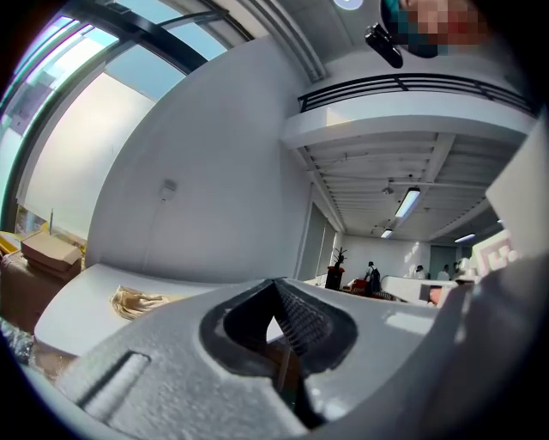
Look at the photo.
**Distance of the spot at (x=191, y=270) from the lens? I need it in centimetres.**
79.2 centimetres

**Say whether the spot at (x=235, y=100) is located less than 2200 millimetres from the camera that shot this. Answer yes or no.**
Yes

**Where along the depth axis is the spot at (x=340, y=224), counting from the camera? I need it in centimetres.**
449.5 centimetres

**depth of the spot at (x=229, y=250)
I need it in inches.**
41.3 inches

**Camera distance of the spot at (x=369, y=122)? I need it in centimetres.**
90.4 centimetres

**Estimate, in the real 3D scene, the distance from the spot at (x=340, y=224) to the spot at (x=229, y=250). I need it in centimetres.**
449.2 centimetres

